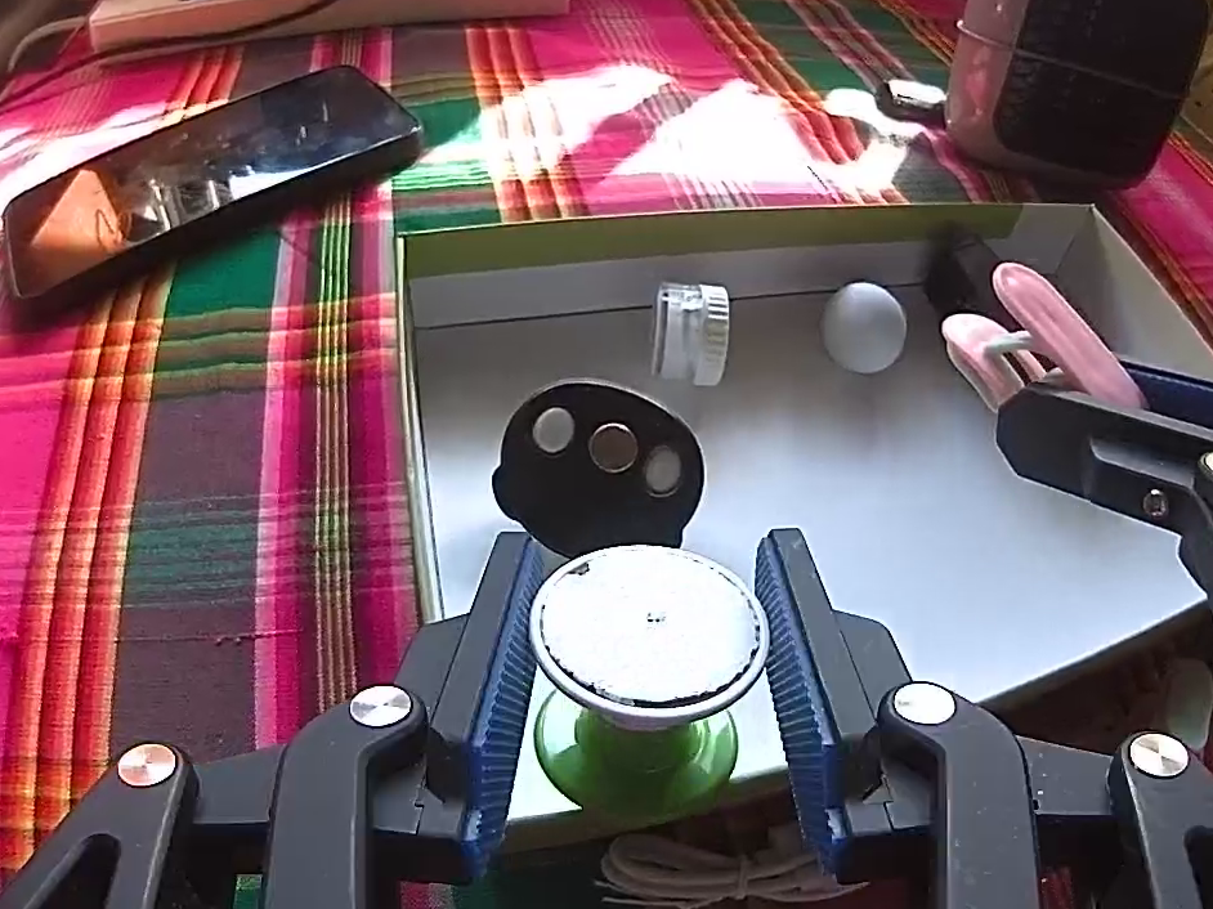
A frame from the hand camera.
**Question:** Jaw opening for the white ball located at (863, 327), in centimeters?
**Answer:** 2.5

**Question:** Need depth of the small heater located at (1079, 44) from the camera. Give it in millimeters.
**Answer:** 279

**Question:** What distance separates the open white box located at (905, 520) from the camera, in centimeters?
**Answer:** 19.9

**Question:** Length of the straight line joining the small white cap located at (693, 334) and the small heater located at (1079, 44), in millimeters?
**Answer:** 223

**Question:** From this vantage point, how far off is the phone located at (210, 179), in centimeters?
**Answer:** 24.5

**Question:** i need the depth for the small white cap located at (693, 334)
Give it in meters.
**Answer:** 0.204

